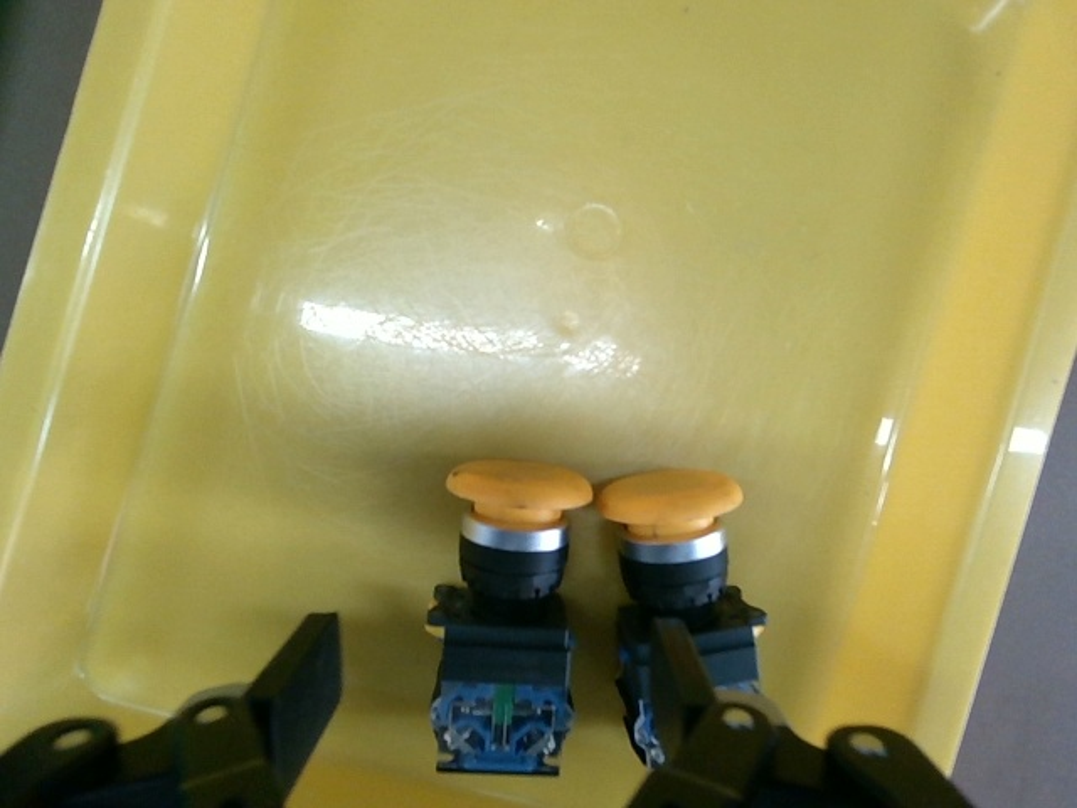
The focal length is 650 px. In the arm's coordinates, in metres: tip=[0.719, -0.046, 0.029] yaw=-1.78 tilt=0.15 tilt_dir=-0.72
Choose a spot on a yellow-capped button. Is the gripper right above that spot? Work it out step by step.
Yellow-capped button: at (670, 504)
Going straight down, the gripper lands at: (499, 639)
Offset right in the image ≈ 0.045 m
Offset up in the image ≈ 0.034 m
Image right, in the arm's axes = (cos(yaw), sin(yaw)) = (cos(-1.78), sin(-1.78)) = (-0.208, -0.978)
Image up, in the arm's axes = (-sin(yaw), cos(yaw)) = (0.978, -0.208)
Move = offset right × image right + offset up × image up = 0.045 × (-0.208, -0.978) + 0.034 × (0.978, -0.208) = (0.024, -0.051) m
Target = tip + move = (0.719, -0.046) + (0.024, -0.051) = (0.743, -0.097) m
Distance to move = √(0.024² + (-0.051)²) = 0.056 m
Lined up (within 0.02 m)? 0.056 ≥ 0.02, so no
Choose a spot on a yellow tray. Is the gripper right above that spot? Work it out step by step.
Yellow tray: at (367, 244)
Going straight down, the gripper lands at: (499, 639)
Offset right in the image ≈ -0.036 m
Offset up in the image ≈ 0.108 m
Image right, in the arm's axes = (cos(yaw), sin(yaw)) = (cos(-1.78), sin(-1.78)) = (-0.208, -0.978)
Image up, in the arm's axes = (-sin(yaw), cos(yaw)) = (0.978, -0.208)
Move = offset right × image right + offset up × image up = -0.036 × (-0.208, -0.978) + 0.108 × (0.978, -0.208) = (0.113, 0.013) m
Target = tip + move = (0.719, -0.046) + (0.113, 0.013) = (0.832, -0.033) m
Distance to move = √(0.113² + 0.013²) = 0.114 m
Lined up (within 0.02 m)? 0.114 ≥ 0.02, so no
